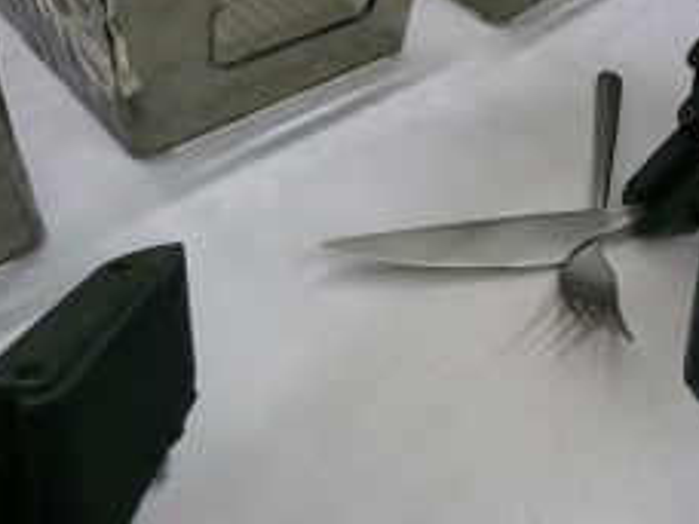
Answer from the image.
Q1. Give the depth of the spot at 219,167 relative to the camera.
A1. 10.6 in

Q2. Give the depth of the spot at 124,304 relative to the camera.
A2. 3.2 in

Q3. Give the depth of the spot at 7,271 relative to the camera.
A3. 8.9 in

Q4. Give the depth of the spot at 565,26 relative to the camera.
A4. 14.6 in

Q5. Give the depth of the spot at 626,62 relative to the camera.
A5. 14.0 in

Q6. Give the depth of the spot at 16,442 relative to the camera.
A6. 2.6 in

